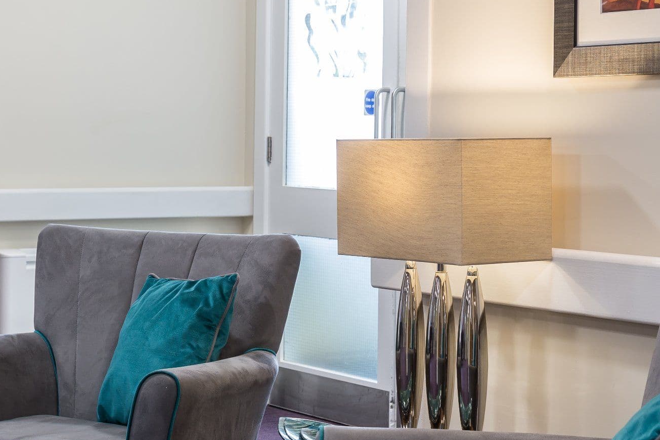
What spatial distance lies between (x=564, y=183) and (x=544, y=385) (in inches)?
17.2

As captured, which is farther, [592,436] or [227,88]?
[227,88]

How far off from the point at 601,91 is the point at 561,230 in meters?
0.31

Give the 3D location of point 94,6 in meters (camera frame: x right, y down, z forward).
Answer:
(-0.98, -0.89, 4.61)

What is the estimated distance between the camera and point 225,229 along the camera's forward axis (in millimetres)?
4957

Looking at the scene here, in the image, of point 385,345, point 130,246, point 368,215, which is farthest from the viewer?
point 385,345

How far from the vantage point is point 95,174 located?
4640 mm

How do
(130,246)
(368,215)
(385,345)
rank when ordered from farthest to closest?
(385,345), (130,246), (368,215)

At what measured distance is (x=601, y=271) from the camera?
2.33 m

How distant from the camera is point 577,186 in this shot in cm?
243

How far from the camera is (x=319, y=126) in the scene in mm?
4695

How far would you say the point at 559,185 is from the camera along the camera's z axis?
97.5 inches

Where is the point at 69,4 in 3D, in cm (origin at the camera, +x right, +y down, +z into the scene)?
(-108, -89, 455)

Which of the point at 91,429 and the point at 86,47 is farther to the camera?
the point at 86,47

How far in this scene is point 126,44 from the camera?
15.4ft

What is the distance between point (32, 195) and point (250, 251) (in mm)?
1872

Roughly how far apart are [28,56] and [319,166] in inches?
50.4

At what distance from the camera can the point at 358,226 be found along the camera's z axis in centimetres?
233

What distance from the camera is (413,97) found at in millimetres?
2743

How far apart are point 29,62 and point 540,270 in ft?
8.90

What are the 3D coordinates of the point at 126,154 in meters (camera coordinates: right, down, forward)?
(-0.87, -0.28, 4.72)

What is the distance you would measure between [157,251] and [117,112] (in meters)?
1.85
